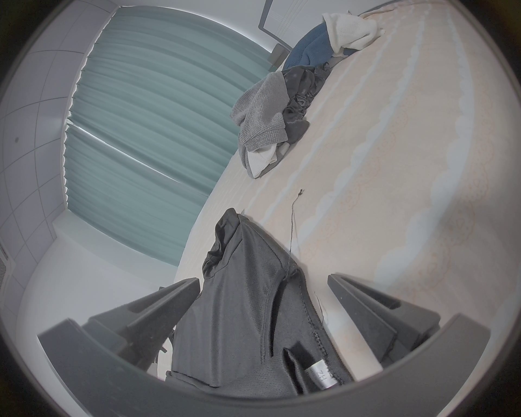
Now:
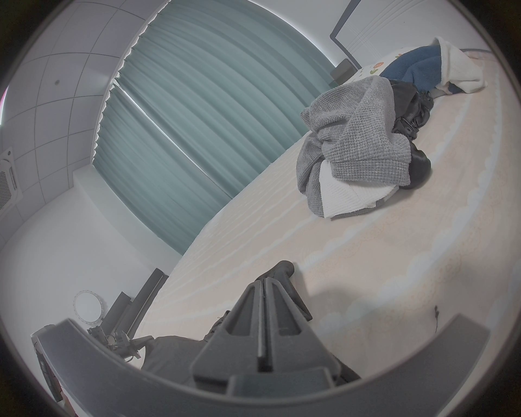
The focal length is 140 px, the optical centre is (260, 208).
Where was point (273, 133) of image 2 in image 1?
[228, 128]
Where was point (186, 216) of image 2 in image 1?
[172, 228]
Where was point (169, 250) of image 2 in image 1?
[166, 266]
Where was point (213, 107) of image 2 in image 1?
[168, 119]
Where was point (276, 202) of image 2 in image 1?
[236, 183]
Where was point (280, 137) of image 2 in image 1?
[236, 130]
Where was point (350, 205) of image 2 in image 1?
[262, 164]
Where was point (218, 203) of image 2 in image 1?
[197, 205]
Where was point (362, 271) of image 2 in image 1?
[270, 194]
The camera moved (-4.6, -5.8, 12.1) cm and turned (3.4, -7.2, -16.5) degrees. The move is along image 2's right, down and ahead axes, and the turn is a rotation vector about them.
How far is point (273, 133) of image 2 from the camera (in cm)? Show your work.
Match in image 1: (228, 128)
Lens distortion: too large to triangulate
Estimated depth ≈ 122.6 cm
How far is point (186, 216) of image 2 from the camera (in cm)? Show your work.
Match in image 1: (172, 228)
Lens distortion: too large to triangulate
Estimated depth ≈ 182.0 cm
